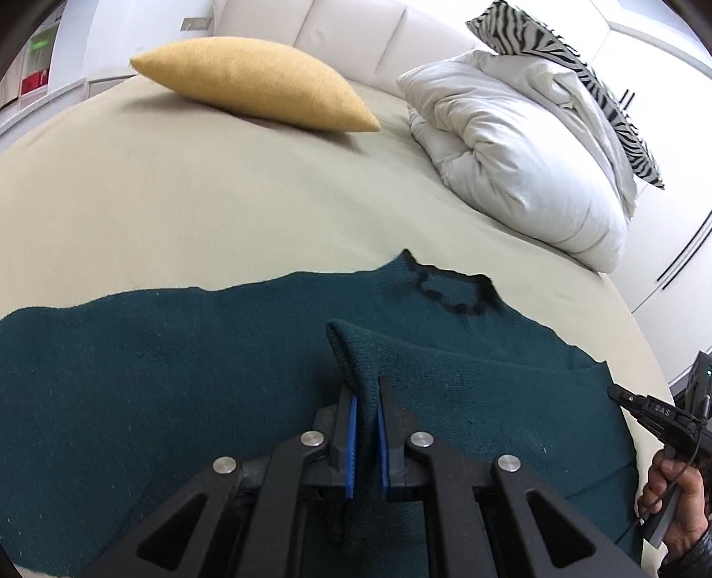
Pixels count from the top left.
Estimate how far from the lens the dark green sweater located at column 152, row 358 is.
~10.8 cm.
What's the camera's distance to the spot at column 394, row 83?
~121.4 cm.
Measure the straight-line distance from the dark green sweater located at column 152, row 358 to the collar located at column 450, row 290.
~22.3 cm.
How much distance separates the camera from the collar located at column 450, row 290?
~23.8 cm.
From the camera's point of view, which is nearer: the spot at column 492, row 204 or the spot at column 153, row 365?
The spot at column 153, row 365.
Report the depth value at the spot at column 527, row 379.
~19.6 cm.
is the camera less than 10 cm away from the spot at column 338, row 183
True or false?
False.
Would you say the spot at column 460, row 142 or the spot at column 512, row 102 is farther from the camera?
The spot at column 460, row 142.
